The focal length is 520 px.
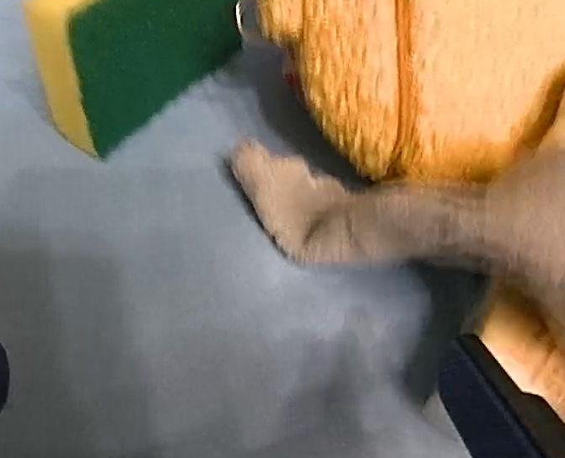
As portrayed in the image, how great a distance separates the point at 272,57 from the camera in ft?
0.783

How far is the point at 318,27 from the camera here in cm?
15.6

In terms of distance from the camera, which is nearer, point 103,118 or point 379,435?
point 379,435

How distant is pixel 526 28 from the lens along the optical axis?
0.520ft

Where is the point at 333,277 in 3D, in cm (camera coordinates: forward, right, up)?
(17.5, 1.7, -1.6)

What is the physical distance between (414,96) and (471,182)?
37 mm

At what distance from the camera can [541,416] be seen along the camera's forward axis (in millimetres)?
82

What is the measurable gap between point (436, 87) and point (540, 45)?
4.8cm

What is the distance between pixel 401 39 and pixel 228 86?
0.092 m

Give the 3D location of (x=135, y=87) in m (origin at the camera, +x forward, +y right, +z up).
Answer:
(0.183, -0.054, 0.053)

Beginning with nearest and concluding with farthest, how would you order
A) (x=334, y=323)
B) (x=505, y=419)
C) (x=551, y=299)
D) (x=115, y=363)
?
(x=505, y=419) → (x=551, y=299) → (x=115, y=363) → (x=334, y=323)

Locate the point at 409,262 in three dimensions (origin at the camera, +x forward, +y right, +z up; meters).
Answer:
(0.184, 0.046, -0.012)

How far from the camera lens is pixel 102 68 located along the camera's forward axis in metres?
0.163

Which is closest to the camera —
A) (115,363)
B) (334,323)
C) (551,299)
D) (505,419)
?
(505,419)

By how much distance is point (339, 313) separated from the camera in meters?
0.167

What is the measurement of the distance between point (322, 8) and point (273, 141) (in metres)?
0.065

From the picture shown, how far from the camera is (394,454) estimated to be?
0.143 metres

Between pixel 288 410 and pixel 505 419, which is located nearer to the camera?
pixel 505 419

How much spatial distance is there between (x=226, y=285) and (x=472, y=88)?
104 mm

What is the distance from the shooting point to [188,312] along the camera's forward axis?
157 millimetres

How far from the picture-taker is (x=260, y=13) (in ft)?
0.533

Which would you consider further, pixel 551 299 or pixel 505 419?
pixel 551 299

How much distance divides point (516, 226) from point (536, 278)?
1.5cm
